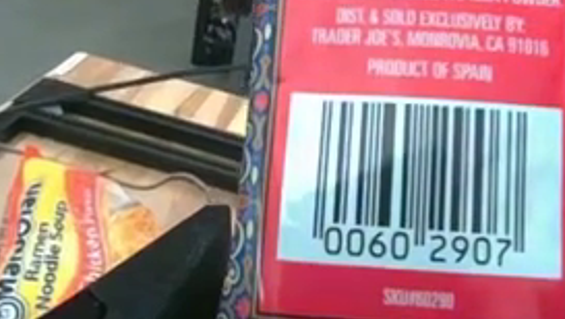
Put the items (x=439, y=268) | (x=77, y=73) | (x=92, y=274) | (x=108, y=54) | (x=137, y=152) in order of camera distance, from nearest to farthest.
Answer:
(x=439, y=268), (x=92, y=274), (x=137, y=152), (x=77, y=73), (x=108, y=54)

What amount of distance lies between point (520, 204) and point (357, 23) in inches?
1.09

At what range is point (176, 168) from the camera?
679mm

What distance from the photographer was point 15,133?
682 millimetres

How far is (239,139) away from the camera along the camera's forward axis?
0.730m

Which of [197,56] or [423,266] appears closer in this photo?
[423,266]

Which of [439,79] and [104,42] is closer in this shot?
[439,79]

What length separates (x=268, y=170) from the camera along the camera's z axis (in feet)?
0.249

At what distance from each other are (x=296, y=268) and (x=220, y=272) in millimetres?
20

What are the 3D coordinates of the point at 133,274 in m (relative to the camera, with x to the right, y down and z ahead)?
(-0.017, 0.013, 0.080)

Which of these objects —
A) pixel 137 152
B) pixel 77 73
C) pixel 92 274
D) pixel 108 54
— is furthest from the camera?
pixel 108 54

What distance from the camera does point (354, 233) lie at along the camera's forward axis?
74mm

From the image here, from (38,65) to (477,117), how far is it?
2570 millimetres

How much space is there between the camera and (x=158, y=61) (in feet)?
8.602

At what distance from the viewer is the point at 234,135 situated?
0.732 metres

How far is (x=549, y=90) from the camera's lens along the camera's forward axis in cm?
7.5

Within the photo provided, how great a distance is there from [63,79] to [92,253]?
0.397 m

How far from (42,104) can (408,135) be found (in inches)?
27.16

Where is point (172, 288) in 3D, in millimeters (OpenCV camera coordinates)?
(-12, 14, 77)

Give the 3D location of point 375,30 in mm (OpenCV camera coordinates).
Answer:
(11, -15, 78)

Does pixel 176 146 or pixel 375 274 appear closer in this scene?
pixel 375 274

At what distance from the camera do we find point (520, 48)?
2.99 inches
